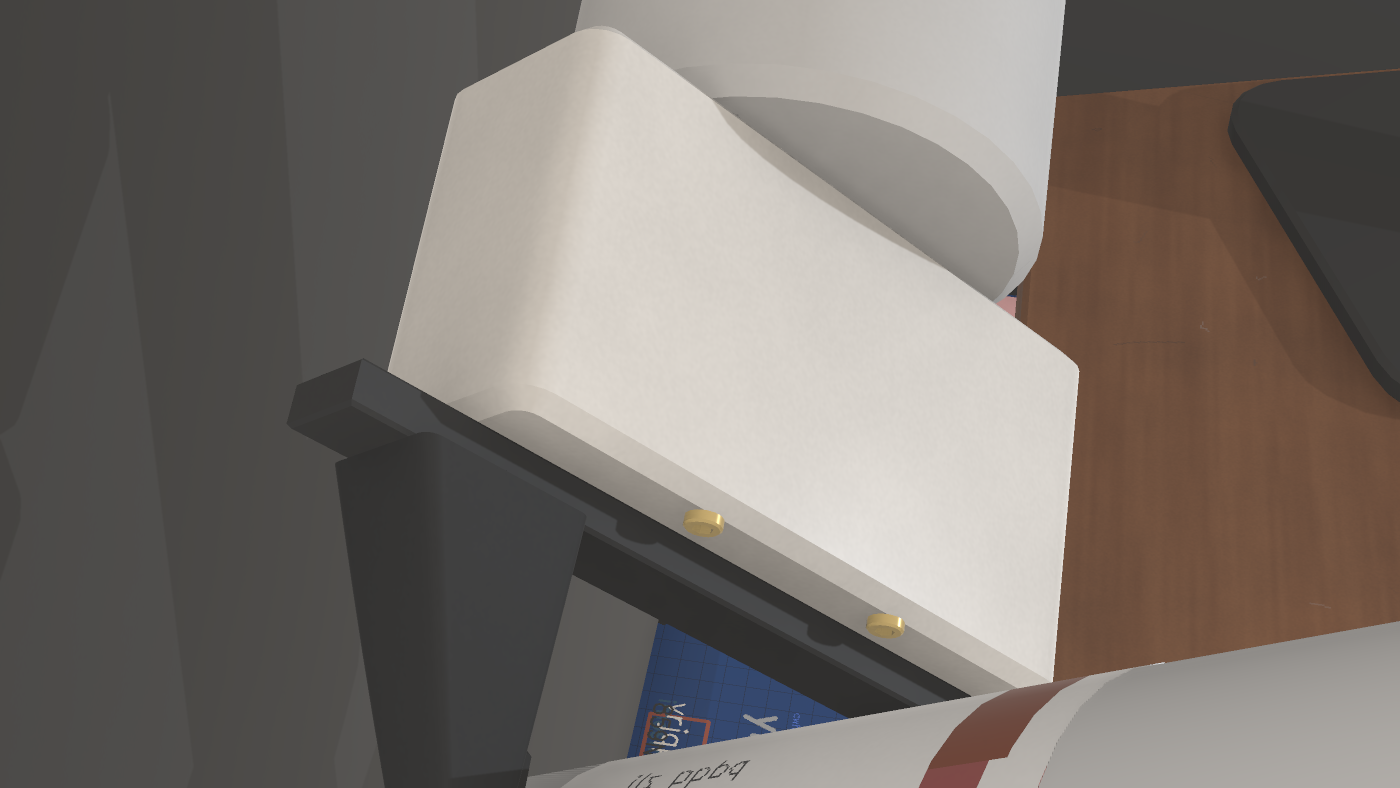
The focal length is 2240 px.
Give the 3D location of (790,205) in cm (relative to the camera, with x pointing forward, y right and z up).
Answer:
(29.1, 1.2, 2.4)

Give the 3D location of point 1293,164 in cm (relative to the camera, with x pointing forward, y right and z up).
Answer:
(74.5, 19.7, 7.6)

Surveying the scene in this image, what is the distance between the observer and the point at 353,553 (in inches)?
10.07

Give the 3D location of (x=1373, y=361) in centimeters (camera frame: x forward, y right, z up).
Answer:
(67.8, 20.4, 1.0)

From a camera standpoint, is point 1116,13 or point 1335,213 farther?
point 1335,213

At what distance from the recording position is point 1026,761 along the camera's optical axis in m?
0.205

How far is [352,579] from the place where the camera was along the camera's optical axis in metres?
0.256

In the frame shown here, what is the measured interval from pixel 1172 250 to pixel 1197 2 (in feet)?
0.348

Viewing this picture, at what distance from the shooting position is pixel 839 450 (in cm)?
28.7

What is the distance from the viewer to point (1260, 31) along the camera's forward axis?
0.653 meters

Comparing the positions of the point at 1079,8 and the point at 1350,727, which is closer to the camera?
the point at 1350,727

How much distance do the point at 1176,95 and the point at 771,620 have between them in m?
0.546

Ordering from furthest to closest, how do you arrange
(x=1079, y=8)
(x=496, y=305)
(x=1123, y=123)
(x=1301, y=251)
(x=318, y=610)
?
1. (x=1123, y=123)
2. (x=1301, y=251)
3. (x=1079, y=8)
4. (x=318, y=610)
5. (x=496, y=305)

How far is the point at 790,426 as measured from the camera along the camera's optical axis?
0.922 feet

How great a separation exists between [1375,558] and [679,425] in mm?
409

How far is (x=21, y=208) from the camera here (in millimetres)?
341

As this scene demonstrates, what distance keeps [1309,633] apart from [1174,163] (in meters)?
0.211

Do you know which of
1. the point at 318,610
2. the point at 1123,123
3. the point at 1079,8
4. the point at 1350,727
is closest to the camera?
the point at 1350,727

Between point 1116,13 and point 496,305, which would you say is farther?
point 1116,13

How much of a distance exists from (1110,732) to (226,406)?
0.290 metres

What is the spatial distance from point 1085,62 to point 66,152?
0.366 meters

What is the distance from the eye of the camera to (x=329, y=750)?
1.926ft

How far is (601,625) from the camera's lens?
1.137 meters
